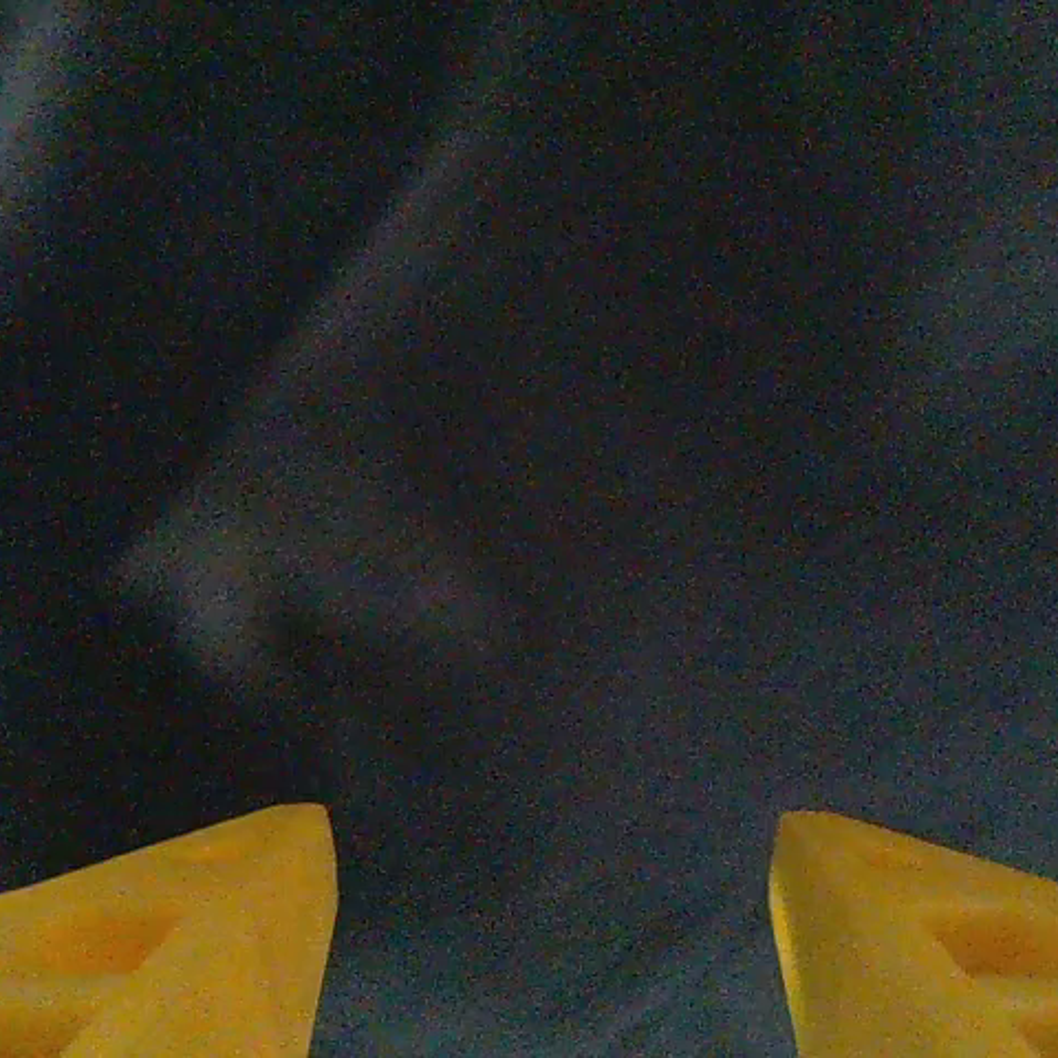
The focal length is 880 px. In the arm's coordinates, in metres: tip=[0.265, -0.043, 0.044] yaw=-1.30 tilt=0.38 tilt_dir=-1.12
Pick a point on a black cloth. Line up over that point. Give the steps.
Black cloth: pixel (556, 446)
Where the gripper would land: (463, 688)
Offset right in the image ≈ 0.014 m
Offset up in the image ≈ 0.035 m
Image right, in the arm's axes = (cos(yaw), sin(yaw)) = (cos(-1.30), sin(-1.30)) = (0.267, -0.964)
Image up, in the arm's axes = (-sin(yaw), cos(yaw)) = (0.964, 0.267)
Move = offset right * image right + offset up * image up = 0.014 * (0.267, -0.964) + 0.035 * (0.964, 0.267) = (0.037, -0.004) m
New position = tip + move = (0.265, -0.043) + (0.037, -0.004) = (0.302, -0.047) m
Distance to move = sqrt(0.037^2 + (-0.004)^2) = 0.037 m
Lined up before moving (within 0.02 m)? 0.037 >= 0.02, so no
